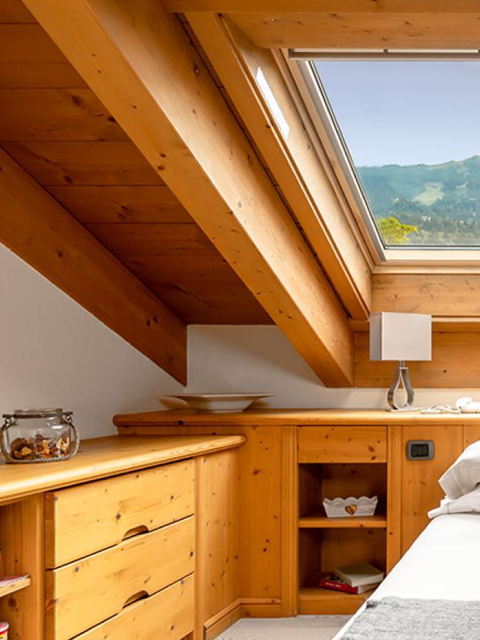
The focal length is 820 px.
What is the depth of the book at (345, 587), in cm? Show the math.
Edges: (319, 580), (375, 589)
Real size ≈ 22.7 cm
Size in the image = √((375 - 319)² + (589 - 580)²) = 57 px
Distance from the camera = focal length × real size / size in the image = 820 × 22.7 / 57 = 326.6 cm
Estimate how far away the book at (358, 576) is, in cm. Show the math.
Edges: (336, 577), (383, 573)
Real size ≈ 19.1 cm
Size in the image = √((383 - 336)² + (577 - 573)²) = 47 px
Distance from the camera = focal length × real size / size in the image = 820 × 19.1 / 47 = 333.2 cm
